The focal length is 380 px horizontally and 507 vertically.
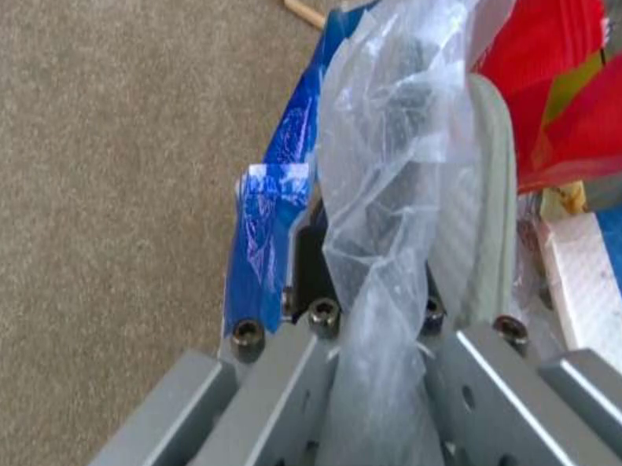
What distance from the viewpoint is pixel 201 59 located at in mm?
426

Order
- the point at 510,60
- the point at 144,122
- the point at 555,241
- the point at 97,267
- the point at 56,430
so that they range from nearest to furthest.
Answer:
the point at 510,60 → the point at 555,241 → the point at 56,430 → the point at 97,267 → the point at 144,122

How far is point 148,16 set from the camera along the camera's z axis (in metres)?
0.432

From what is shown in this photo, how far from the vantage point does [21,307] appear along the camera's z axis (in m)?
0.327

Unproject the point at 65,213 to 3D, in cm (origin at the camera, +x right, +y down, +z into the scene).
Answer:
(-22.7, -1.4, 35.6)

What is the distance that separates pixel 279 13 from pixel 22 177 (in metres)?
0.299

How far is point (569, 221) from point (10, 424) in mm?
386

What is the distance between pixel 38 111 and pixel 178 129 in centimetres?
13.5

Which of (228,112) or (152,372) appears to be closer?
(152,372)

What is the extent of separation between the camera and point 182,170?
0.386 m

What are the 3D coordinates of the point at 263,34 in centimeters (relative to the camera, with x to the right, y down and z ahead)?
(-5.6, -17.5, 44.7)

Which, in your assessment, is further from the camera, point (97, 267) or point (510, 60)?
point (97, 267)

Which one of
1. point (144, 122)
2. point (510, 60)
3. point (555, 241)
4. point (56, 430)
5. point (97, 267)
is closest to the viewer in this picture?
point (510, 60)

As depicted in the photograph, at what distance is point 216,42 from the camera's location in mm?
435

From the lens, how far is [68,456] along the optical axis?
302 millimetres

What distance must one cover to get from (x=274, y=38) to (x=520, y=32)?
37.9 centimetres

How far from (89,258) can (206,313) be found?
0.367 feet

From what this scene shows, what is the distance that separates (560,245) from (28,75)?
474 mm

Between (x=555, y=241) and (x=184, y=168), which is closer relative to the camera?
(x=555, y=241)

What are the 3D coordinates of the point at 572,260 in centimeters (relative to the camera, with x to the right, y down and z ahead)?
(10.1, 0.8, 14.7)

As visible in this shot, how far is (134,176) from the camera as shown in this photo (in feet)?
1.236

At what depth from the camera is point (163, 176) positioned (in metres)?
0.381

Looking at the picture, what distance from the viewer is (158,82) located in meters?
0.410
